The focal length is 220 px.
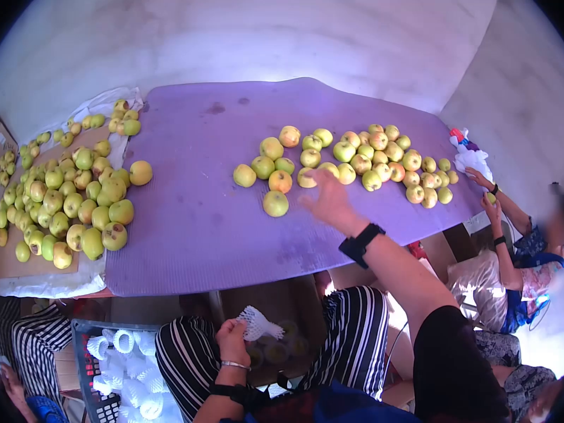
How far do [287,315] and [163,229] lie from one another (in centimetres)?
51.9

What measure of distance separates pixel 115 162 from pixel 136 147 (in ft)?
0.273

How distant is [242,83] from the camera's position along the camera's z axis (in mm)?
824

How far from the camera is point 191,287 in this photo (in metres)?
0.373

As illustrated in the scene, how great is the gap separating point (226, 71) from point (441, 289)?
976mm

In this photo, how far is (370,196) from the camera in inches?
23.08

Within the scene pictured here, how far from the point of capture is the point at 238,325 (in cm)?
37.2

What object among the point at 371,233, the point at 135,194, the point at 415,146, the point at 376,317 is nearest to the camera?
the point at 371,233

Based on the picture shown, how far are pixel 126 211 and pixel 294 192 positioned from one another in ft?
1.312

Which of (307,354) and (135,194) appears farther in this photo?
(307,354)

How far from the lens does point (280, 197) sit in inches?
18.88

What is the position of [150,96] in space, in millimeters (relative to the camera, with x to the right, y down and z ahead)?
(-550, -487, 696)

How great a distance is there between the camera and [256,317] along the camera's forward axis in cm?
38.6

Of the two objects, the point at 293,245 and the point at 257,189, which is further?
the point at 257,189

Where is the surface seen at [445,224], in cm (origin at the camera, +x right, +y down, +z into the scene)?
(59.2, 4.1, 62.2)

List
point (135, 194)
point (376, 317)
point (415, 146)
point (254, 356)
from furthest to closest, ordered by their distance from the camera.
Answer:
point (415, 146) → point (254, 356) → point (135, 194) → point (376, 317)

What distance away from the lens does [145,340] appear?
415 mm

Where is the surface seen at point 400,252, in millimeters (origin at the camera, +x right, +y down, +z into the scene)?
(178, 61, 288)

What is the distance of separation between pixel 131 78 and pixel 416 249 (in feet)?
5.068

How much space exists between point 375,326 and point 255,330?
9.56 inches

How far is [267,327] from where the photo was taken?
42.9 cm

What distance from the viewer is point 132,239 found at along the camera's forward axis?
0.400m

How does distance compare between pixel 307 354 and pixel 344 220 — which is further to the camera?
pixel 307 354
